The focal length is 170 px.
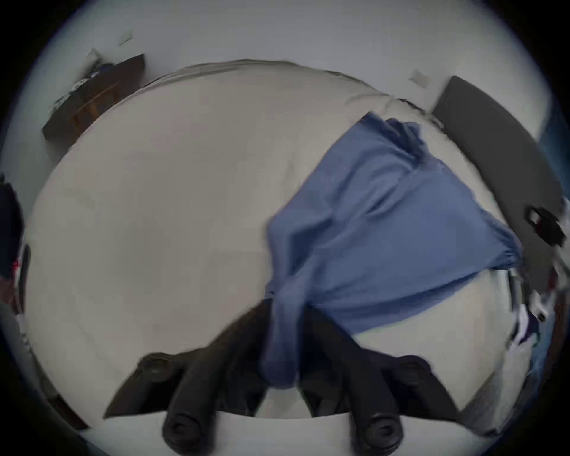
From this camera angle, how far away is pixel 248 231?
153mm

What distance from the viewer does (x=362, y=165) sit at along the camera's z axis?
0.696ft

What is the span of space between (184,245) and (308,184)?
0.476ft

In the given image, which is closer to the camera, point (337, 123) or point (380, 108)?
point (337, 123)

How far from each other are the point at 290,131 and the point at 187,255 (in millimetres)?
236

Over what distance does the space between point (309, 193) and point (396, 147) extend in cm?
23.7

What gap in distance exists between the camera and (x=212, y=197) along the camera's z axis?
0.553 feet

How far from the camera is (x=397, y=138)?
266 millimetres

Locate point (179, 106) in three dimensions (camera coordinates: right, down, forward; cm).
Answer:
(-27.6, -31.9, 30.7)

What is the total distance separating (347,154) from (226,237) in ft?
0.664

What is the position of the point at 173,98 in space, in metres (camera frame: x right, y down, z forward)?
(-0.356, -0.416, 0.352)

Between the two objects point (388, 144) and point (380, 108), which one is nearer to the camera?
point (388, 144)

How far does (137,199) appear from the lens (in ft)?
0.527

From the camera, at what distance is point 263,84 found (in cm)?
41.3

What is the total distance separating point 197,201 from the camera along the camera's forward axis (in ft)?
0.541

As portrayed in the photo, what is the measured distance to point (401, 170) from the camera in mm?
224

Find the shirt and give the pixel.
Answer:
(386, 230)

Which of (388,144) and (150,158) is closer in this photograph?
(150,158)
